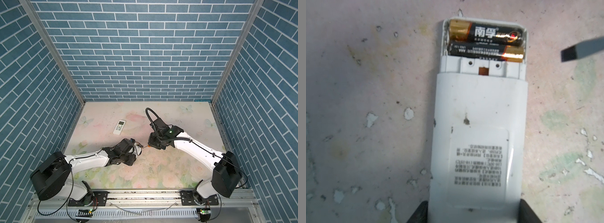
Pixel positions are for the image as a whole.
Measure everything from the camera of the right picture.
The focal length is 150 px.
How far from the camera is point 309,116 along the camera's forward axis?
0.102 m

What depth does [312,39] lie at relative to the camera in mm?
104

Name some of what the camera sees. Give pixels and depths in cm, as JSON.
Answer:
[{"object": "opened remote control", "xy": [478, 113], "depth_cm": 8.2}]

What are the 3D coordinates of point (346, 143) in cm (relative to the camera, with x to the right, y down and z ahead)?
(-6.7, 1.9, 10.1)

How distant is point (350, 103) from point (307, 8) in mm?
58

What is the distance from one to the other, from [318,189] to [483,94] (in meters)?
0.114

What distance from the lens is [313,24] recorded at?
0.104 metres

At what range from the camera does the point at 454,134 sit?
0.082 m

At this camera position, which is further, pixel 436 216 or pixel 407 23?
pixel 407 23

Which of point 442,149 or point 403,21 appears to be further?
point 403,21

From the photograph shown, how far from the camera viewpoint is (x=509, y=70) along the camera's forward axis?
8.5 centimetres

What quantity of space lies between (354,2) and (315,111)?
0.221 feet

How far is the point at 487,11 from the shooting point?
103 millimetres

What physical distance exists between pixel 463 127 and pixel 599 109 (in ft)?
0.340

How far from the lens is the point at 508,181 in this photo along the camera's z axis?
7.8cm

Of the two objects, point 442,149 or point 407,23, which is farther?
point 407,23

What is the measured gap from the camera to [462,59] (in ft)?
0.287

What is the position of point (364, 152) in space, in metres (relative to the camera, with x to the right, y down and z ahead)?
(-0.056, 0.024, 0.100)
